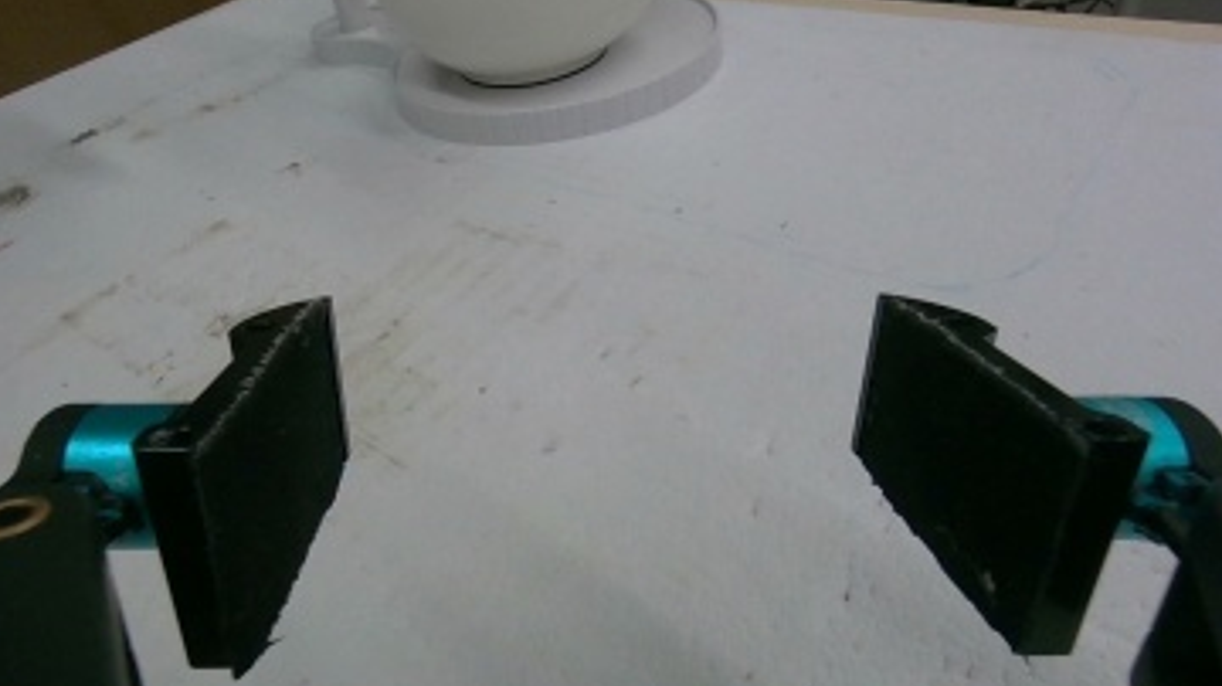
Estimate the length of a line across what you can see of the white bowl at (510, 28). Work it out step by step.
True size ≈ 9.7 cm
Edges: (398, 30), (622, 30)
Size in the image = 622 − 398 = 224 px
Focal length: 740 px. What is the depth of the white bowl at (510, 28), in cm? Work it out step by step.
Depth = focal length × true size ÷ size in the image = 740 × 9.7 ÷ 224 = 32.0 cm
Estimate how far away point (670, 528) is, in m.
0.172
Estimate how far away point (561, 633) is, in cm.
15.7
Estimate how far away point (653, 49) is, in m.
0.342
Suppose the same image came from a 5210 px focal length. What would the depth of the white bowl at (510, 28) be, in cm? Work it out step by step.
Depth = focal length × true size ÷ size in the image = 5210 × 9.7 ÷ 224 = 225.6 cm
